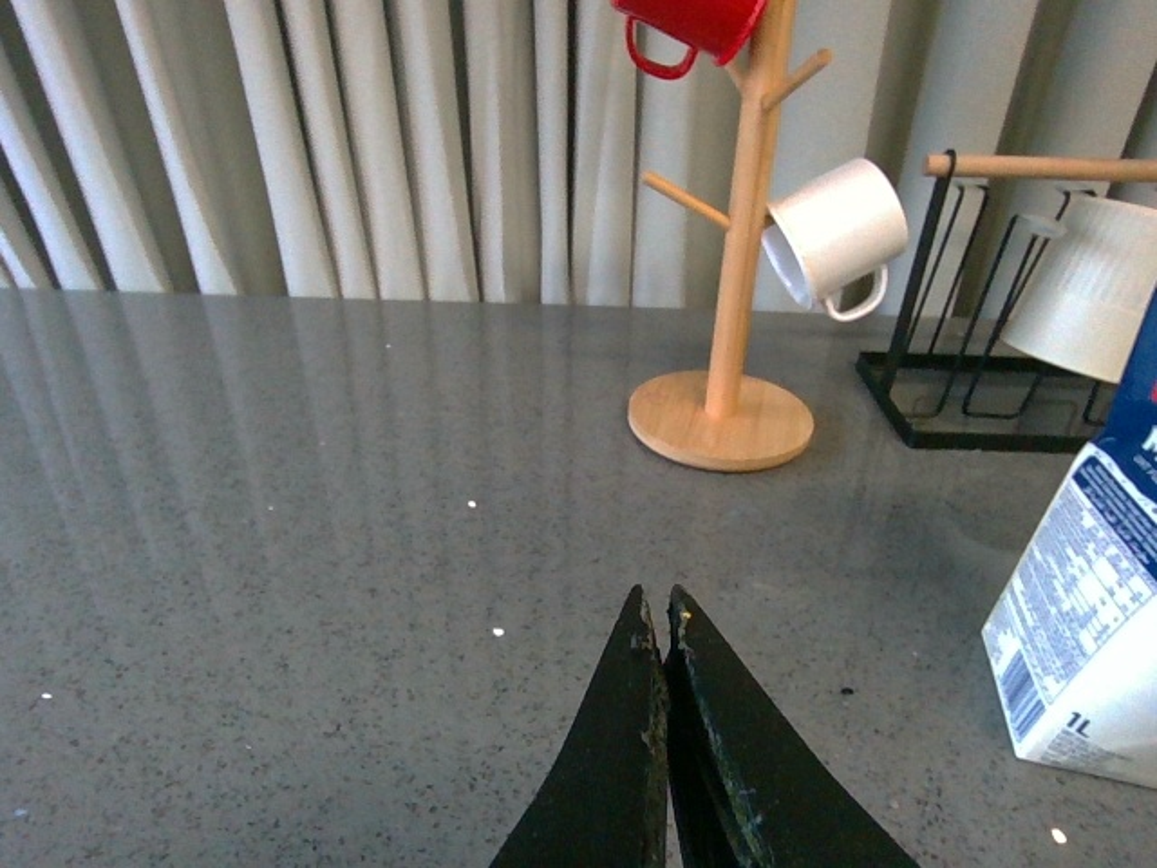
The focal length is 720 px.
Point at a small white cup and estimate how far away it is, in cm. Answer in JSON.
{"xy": [836, 232], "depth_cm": 41.8}
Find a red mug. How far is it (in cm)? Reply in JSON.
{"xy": [698, 26], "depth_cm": 35.4}
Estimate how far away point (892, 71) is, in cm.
60.5
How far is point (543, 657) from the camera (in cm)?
32.3
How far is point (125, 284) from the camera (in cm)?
70.5
